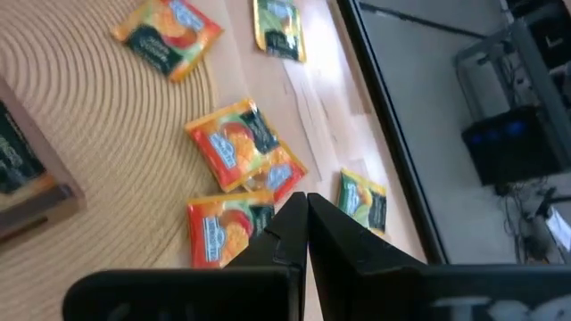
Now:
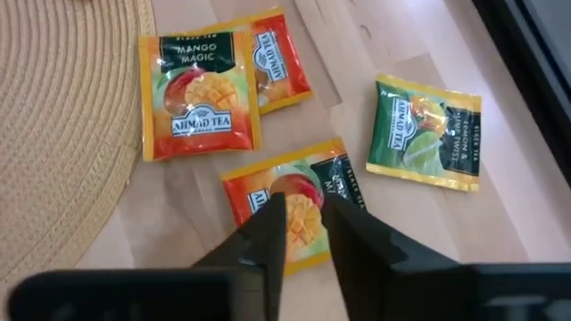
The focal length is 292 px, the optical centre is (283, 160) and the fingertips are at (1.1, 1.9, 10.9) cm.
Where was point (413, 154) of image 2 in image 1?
[357, 217]
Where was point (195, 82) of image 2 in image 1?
[252, 153]
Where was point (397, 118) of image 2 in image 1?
[350, 195]
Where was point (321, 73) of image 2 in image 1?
[312, 161]
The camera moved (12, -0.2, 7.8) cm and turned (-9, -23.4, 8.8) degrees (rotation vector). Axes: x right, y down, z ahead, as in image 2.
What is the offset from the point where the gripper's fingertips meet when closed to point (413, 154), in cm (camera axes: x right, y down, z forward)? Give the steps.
In image 1: (357, 217)
Lens distortion: small
With the camera's turn undone = (357, 217) rotated by (9, 23.4, -8.8) degrees = (511, 152)
Disparity in x = 511 − 413 = 98 px
Pixels from centre = 511 − 283 = 228 px
Depth = (focal length × move right − pixels from centre × move ahead) ÷ disparity = (292 × 12 − 228 × 7.8) ÷ 98 = (3504 − 1778.4) ÷ 98 = 1725.6 ÷ 98 = 17.6 cm
Right of the camera = (x − centre x) × depth ÷ focal length = (413 − 283) × 17.6 ÷ 292 = 7.8 cm
Down from the camera = (y − centre y) × depth ÷ focal length = (154 − 160) × 17.6 ÷ 292 = -0.4 cm
Offset = (right, down, depth) − fingertips = (7.8, -0.4, 17.6) − (1.1, 1.9, 10.9) = (6.7, -2.3, 6.7) cm
Between the fingers? no
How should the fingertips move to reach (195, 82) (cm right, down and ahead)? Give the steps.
In image 1: (252, 153)
Lens distortion: small
With the camera's turn undone = (252, 153) rotated by (9, 23.4, -8.8) degrees = (370, 100)
Disparity in x = 370 − 195 = 175 px
Pixels from centre = 370 − 283 = 87 px
Depth = (focal length × move right − pixels from centre × move ahead) ÷ disparity = (292 × 12 − 87 × 7.8) ÷ 175 = (3504 − 678.6) ÷ 175 = 2825.4 ÷ 175 = 16.1 cm
Right of the camera = (x − centre x) × depth ÷ focal length = (195 − 283) × 16.1 ÷ 292 = -4.9 cm
Down from the camera = (y − centre y) × depth ÷ focal length = (82 − 160) × 16.1 ÷ 292 = -4.3 cm
Offset = (right, down, depth) − fingertips = (-4.9, -4.3, 16.1) − (1.1, 1.9, 10.9) = (-6.0, -6.2, 5.2) cm
Between the fingers? no
